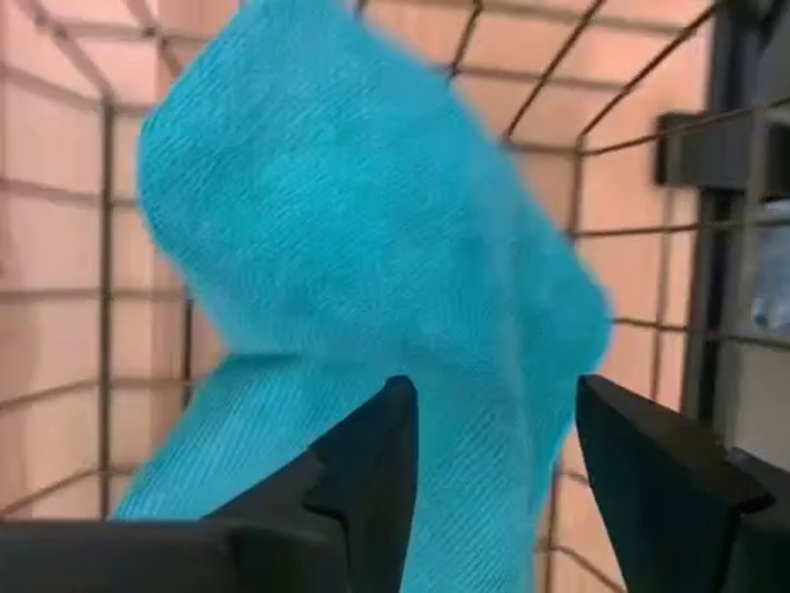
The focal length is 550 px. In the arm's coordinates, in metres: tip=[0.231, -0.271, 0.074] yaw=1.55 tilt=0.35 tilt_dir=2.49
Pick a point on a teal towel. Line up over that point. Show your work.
Teal towel: at (470, 304)
Spot straight below the gripper: (458, 377)
Gap right in the picture ≈ 0.004 m
Gap up in the picture ≈ 0.018 m
Picture right, in the arm's axes = (cos(yaw), sin(yaw)) = (cos(1.55), sin(1.55)) = (0.021, 1.000)
Picture up, in the arm's axes = (-sin(yaw), cos(yaw)) = (-1.000, 0.021)
Move = gap right × picture right + gap up × picture up = 0.004 × (0.021, 1.000) + 0.018 × (-1.000, 0.021) = (-0.018, 0.004) m
New position = tip + move = (0.231, -0.271) + (-0.018, 0.004) = (0.213, -0.267) m
Distance to move = √((-0.018)² + 0.004²) = 0.018 m
Lined up to begin with (within 0.02 m)? 0.018 < 0.02, so yes
